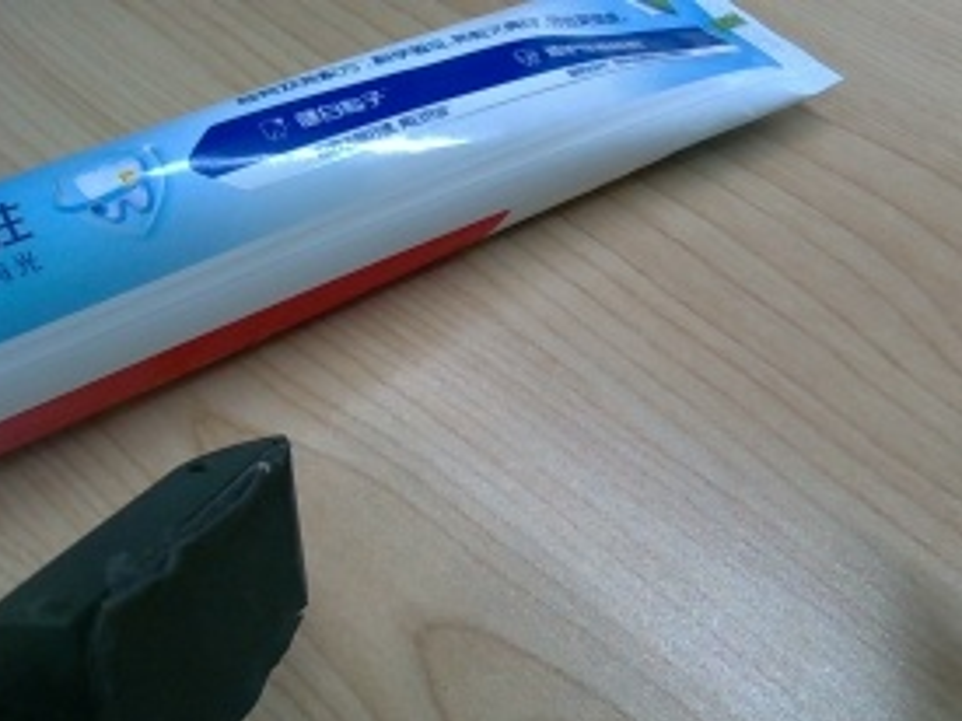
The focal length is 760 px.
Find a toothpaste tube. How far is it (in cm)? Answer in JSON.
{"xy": [68, 285], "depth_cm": 11.1}
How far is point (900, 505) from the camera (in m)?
0.120
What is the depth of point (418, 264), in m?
0.139
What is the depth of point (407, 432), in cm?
13.0
